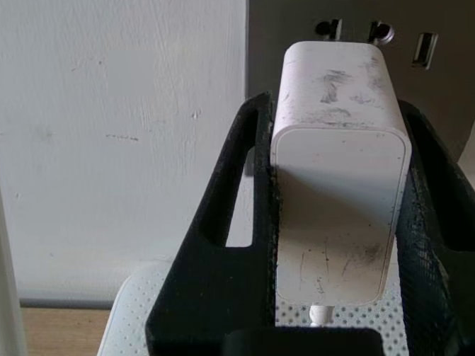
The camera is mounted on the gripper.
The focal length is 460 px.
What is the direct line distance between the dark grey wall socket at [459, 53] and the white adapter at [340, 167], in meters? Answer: 0.084
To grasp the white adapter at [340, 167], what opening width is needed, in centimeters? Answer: 2.8
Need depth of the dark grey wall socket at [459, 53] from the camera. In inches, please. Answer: 6.3
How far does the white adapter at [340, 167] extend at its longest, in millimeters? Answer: 70
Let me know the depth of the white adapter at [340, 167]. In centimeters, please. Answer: 9.9
